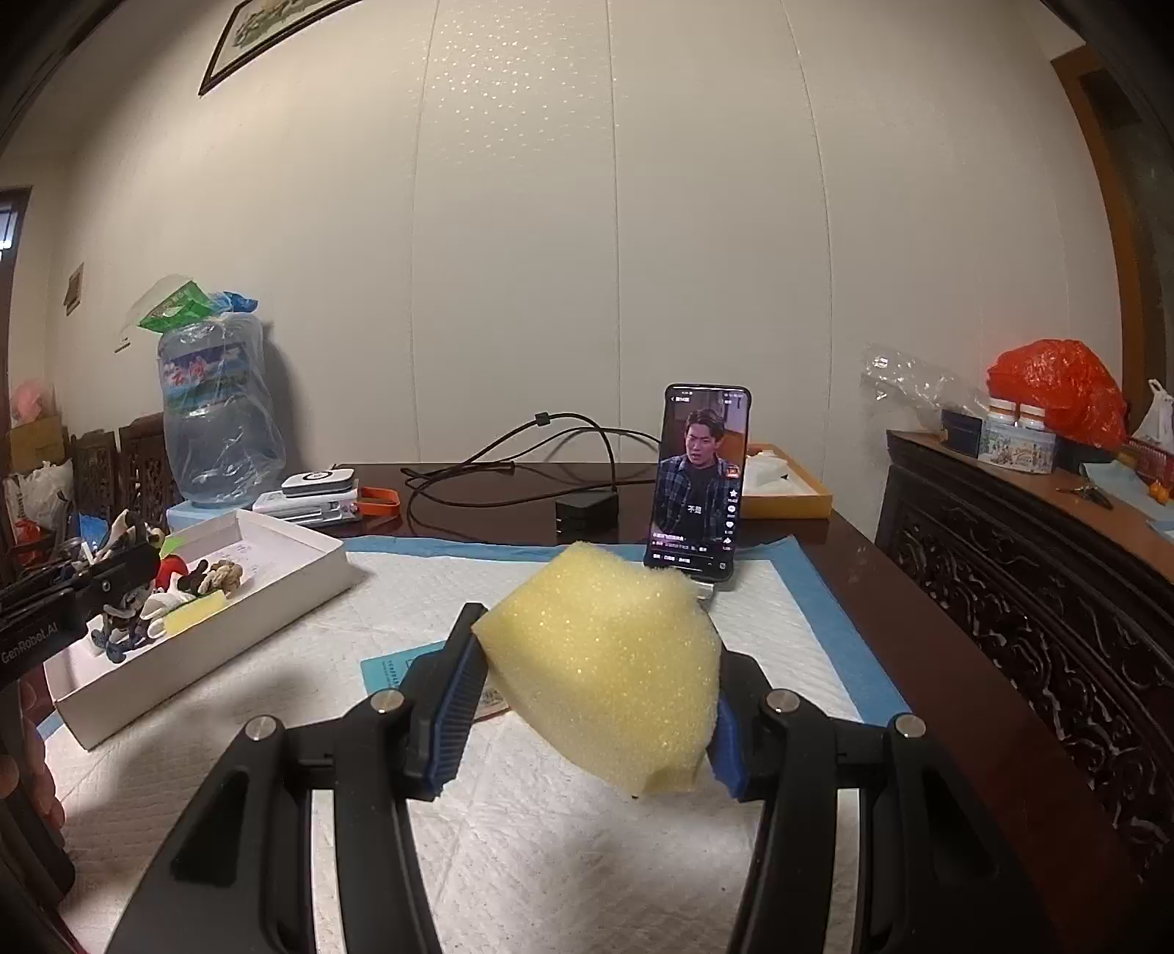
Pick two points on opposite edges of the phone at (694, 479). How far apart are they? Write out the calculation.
Actual span ≈ 7.2 cm
Opposite edges: (657, 475), (743, 486)
Span in the image = √((743 - 657)² + (486 - 475)²) = 87 px
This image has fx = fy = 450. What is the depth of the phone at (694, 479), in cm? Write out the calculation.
Depth = focal length × actual span / span in the image = 450 × 7.2 / 87 = 37.2 cm
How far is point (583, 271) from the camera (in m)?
0.720
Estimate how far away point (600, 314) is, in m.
0.740
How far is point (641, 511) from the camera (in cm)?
54.0
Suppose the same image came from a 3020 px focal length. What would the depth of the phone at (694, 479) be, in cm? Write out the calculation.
Depth = focal length × actual span / span in the image = 3020 × 7.2 / 87 = 249.9 cm
